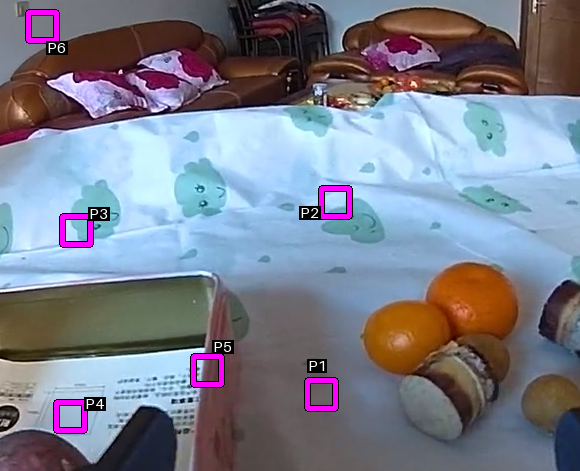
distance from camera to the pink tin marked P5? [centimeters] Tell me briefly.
Depth: 17.7 cm.
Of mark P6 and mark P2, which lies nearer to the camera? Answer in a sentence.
Pretty sure it's mark P2.
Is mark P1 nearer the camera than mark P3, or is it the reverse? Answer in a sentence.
Pretty sure it's mark P1.
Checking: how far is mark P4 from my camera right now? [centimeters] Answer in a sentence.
Its depth is about 21.9 cm.
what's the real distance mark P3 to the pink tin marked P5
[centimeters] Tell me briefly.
Around 27.8 cm, point to point.
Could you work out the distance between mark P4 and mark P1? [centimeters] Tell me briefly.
12.0 cm or so.
